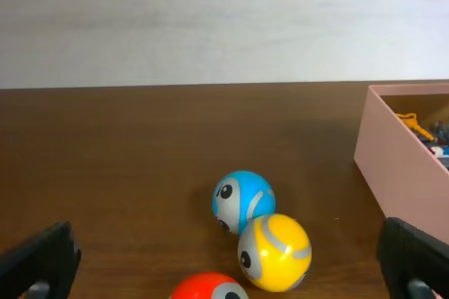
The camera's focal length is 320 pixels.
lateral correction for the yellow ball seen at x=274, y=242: right
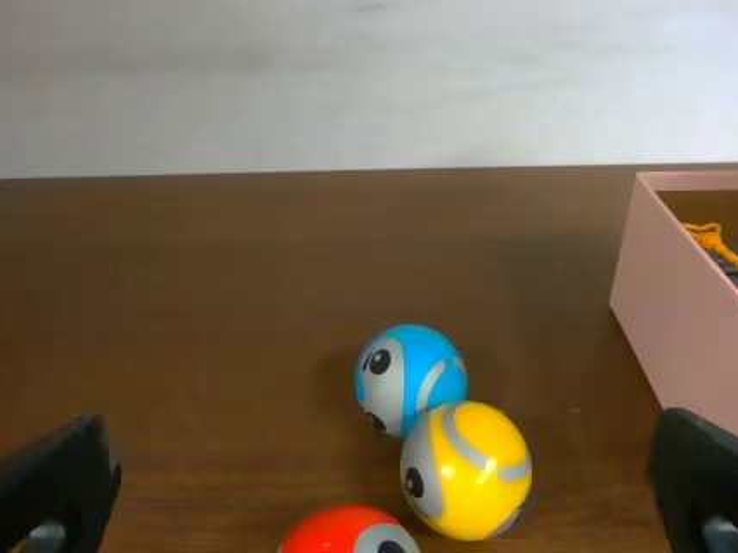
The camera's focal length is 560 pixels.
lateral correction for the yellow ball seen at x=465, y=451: right
